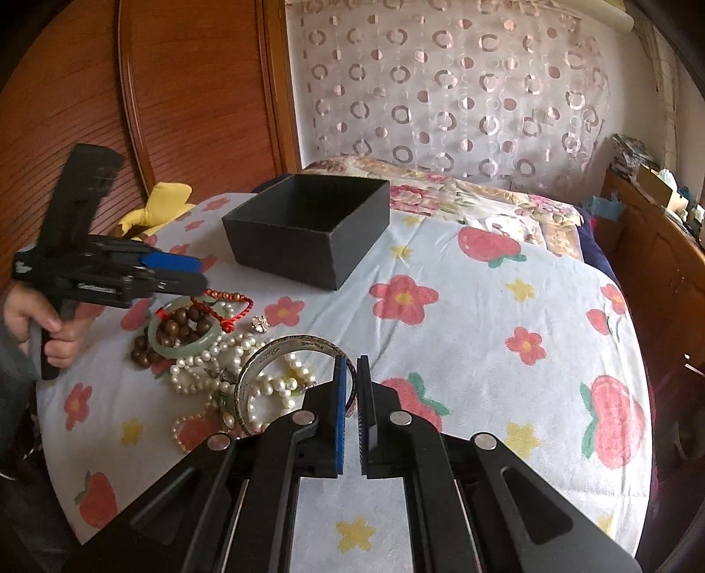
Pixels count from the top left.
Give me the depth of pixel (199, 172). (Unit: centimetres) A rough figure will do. About 86 cm
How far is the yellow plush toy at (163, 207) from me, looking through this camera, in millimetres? About 584 mm
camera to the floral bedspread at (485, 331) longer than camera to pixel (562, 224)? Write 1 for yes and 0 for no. 0
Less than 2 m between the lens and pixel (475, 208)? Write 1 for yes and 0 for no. 1
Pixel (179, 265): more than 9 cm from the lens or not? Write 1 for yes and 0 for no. 1
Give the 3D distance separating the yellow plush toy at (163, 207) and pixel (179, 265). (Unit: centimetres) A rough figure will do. About 56 cm
